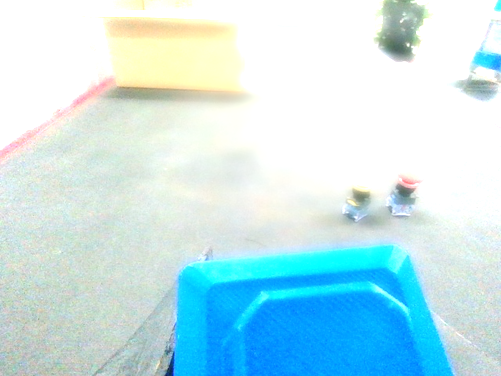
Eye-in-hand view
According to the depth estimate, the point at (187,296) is 6 centimeters from the camera.
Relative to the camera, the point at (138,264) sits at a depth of 46 centimeters.
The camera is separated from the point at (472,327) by 39 centimeters.
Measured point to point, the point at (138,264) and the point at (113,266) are 4 centimeters apart.
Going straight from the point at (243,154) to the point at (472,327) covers 53 centimeters.
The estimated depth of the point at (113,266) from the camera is 46 centimeters.
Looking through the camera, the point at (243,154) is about 75 centimeters away.
